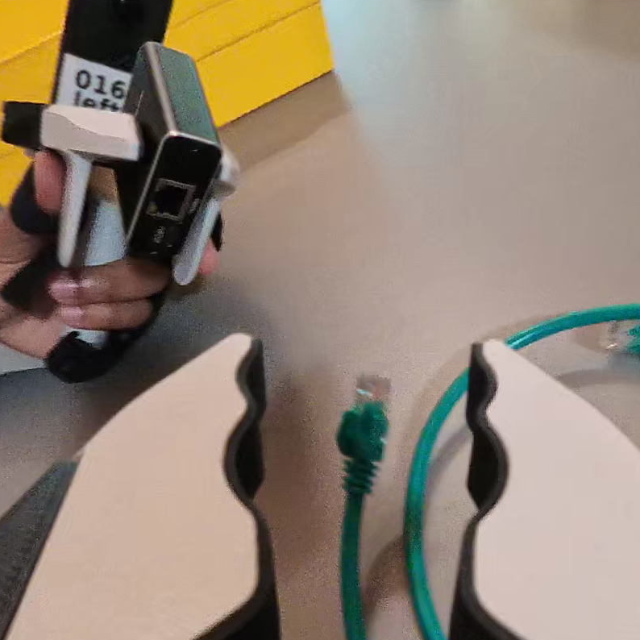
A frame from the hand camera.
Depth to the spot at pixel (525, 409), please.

About 10.3 cm.

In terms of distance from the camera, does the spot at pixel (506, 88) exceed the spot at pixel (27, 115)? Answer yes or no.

Yes.

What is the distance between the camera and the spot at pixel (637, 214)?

About 29.5 cm from the camera.

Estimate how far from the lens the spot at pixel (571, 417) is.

Roughly 10.0 cm.

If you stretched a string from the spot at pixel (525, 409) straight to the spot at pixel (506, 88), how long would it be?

I get 36.5 cm.

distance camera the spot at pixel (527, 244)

30.5 cm, roughly.

